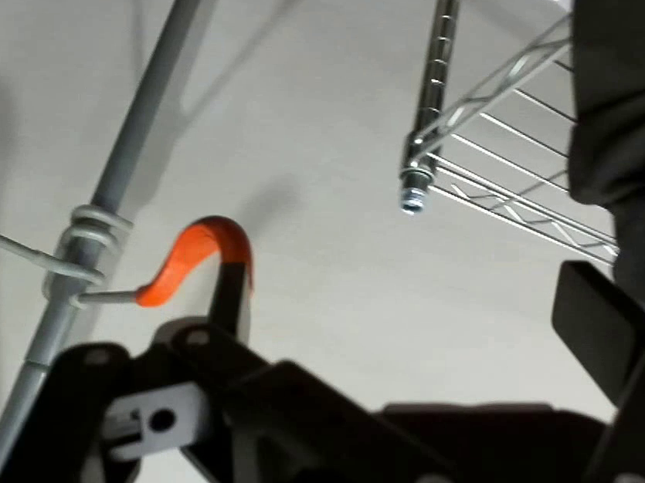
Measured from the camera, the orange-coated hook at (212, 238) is 285 millimetres away.
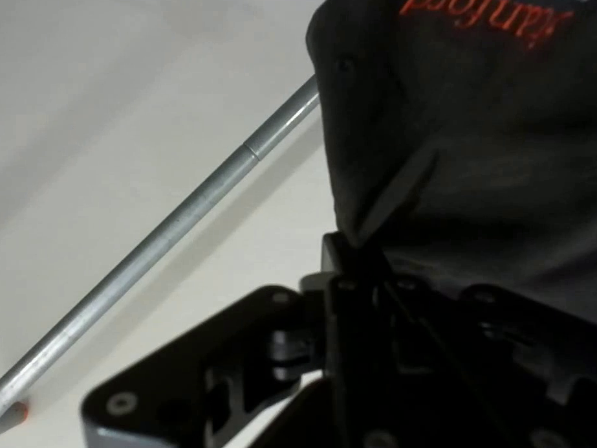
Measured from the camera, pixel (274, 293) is 119 millimetres away.
